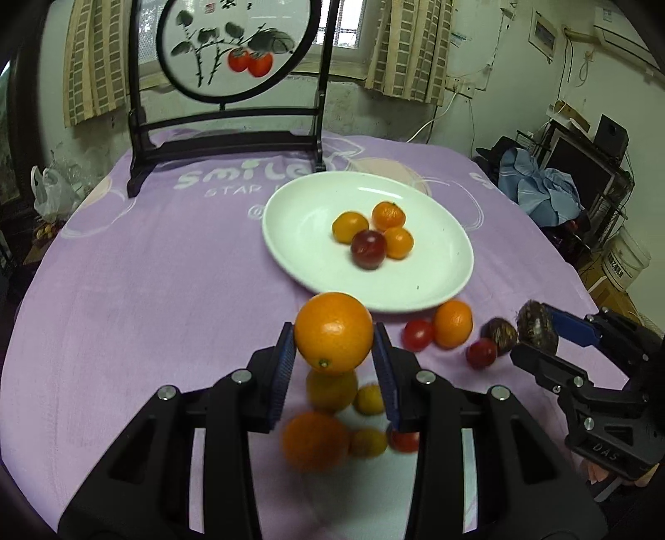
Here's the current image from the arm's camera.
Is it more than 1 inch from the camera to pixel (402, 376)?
yep
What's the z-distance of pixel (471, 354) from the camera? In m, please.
0.205 meters
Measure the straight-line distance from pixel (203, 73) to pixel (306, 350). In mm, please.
455 millimeters
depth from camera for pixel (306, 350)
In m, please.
0.102 meters
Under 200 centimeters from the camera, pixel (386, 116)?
yep
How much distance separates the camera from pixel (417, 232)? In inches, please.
13.2 inches
